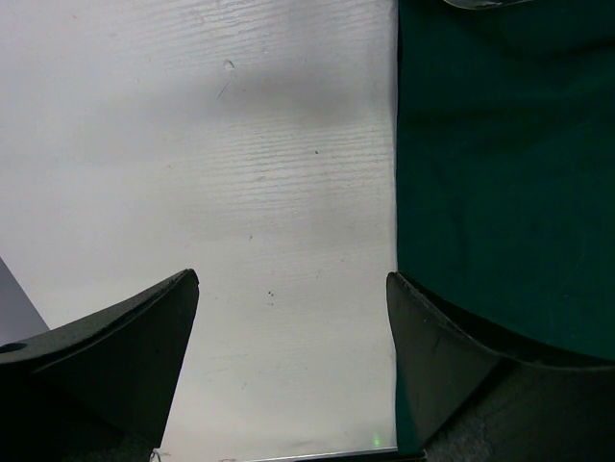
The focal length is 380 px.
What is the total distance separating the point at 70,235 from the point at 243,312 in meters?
0.14

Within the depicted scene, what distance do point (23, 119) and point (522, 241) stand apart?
0.33 meters

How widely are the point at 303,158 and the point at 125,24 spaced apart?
118 mm

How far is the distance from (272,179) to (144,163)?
80 millimetres

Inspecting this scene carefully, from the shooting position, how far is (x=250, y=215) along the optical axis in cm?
25.3

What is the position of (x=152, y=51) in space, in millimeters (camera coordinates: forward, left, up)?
(201, 82, 98)

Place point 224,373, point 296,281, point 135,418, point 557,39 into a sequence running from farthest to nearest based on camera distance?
1. point 224,373
2. point 296,281
3. point 557,39
4. point 135,418

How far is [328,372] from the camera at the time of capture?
33.7 cm

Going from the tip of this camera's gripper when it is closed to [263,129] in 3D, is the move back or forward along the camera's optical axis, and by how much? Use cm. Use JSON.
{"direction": "forward", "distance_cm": 7.4}

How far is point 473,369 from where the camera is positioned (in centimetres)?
7.2

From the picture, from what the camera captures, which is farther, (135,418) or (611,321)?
(611,321)

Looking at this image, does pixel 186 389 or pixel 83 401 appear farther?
pixel 186 389

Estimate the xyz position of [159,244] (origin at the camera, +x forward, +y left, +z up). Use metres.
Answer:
(0.264, 0.102, -0.007)

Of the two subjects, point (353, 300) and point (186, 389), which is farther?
point (186, 389)

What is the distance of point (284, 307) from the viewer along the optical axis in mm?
296

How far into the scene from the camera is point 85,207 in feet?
0.81

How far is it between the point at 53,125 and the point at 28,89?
0.071 ft

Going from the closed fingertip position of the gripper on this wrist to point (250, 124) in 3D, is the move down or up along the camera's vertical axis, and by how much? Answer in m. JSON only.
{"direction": "up", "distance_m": 0.082}

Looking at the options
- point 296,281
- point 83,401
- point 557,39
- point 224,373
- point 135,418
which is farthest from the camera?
point 224,373

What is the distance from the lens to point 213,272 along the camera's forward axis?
27.8cm

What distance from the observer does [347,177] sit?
0.785ft

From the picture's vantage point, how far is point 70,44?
0.20m

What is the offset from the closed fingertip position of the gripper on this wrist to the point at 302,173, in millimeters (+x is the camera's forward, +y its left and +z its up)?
(89, -3, 56)

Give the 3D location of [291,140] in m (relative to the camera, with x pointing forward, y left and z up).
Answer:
(0.226, 0.008, 0.057)

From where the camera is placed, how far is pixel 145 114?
0.22m

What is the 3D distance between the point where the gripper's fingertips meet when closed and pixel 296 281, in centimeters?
13.5

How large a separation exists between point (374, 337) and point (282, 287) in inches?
3.63
